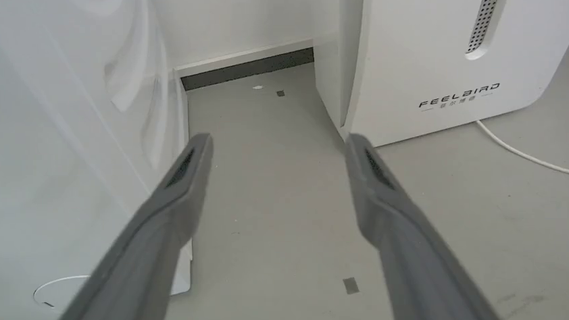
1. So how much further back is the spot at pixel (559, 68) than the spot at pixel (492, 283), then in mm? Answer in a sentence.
It's 244 mm deeper.
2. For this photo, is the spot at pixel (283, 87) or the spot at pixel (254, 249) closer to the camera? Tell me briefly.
The spot at pixel (254, 249), it seems.
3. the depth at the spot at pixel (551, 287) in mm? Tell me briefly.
Roughly 451 mm.
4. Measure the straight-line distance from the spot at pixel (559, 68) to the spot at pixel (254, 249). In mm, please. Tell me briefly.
About 747 mm apart.
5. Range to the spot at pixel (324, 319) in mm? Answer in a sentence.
That's 459 mm.
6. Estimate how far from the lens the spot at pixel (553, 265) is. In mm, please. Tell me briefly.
Roughly 468 mm.
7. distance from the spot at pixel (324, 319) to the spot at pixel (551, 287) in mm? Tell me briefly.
Roughly 298 mm in a straight line.
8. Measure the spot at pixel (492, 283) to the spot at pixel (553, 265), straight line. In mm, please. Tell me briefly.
Roughly 90 mm.
